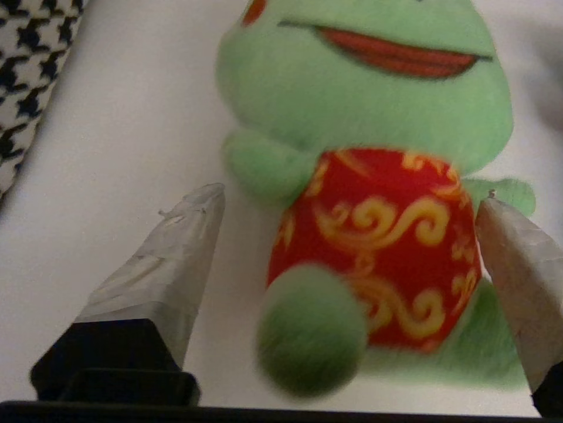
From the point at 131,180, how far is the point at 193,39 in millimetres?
90

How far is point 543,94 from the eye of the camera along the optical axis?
21.7 centimetres

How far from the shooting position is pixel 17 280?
0.538 ft

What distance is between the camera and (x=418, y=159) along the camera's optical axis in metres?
0.12

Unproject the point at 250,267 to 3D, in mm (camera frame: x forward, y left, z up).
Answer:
(172, 13, -25)

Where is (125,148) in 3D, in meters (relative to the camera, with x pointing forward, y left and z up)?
(0.190, 0.074, 0.030)

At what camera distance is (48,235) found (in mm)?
172

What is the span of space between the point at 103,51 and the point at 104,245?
4.25 inches

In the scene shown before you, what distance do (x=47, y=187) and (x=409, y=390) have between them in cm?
18.2

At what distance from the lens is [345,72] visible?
130 mm

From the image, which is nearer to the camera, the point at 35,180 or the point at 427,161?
the point at 427,161

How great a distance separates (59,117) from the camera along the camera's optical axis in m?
0.20

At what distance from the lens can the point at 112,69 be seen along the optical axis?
0.679 ft

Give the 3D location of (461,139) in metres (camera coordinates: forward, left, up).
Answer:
(0.128, -0.063, 0.025)

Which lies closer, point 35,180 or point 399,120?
point 399,120

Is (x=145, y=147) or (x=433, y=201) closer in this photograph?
(x=433, y=201)

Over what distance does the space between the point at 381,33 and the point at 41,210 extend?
0.521ft

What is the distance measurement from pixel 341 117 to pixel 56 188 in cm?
13.3

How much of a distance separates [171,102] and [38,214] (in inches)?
3.14

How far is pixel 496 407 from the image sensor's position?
0.507 feet

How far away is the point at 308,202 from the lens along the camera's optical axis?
125 mm
